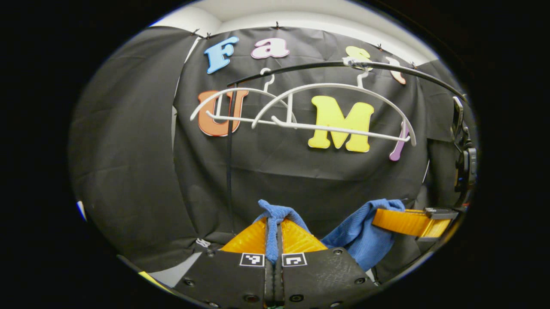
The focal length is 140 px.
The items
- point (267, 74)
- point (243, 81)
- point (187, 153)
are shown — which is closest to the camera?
point (267, 74)

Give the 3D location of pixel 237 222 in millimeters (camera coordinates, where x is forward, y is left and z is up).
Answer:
(783, 245, -485)

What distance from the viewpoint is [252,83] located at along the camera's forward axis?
596 mm

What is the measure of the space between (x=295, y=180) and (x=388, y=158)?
1.816 feet

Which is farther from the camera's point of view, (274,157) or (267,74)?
(274,157)

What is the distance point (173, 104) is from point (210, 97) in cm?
67.1

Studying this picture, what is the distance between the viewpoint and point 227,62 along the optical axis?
22.29 inches

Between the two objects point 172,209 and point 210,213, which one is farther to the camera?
point 210,213

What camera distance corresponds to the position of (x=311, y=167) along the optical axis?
638 millimetres

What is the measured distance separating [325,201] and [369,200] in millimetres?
316

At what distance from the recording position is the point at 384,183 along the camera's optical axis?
0.63 meters

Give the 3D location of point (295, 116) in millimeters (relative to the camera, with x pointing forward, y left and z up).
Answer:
(609, -96, 217)

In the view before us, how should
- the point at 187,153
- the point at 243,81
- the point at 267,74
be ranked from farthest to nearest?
the point at 187,153, the point at 243,81, the point at 267,74

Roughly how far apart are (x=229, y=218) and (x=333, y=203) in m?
0.68

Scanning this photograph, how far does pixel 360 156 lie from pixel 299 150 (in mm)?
326

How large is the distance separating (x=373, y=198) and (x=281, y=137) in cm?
71.7

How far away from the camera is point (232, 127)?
0.49 meters

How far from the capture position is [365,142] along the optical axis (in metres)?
0.58

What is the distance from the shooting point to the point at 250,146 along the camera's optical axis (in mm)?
640

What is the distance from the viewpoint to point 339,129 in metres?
0.20

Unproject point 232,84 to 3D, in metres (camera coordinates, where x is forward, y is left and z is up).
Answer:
(0.412, 0.152, 0.301)

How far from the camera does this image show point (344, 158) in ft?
2.01
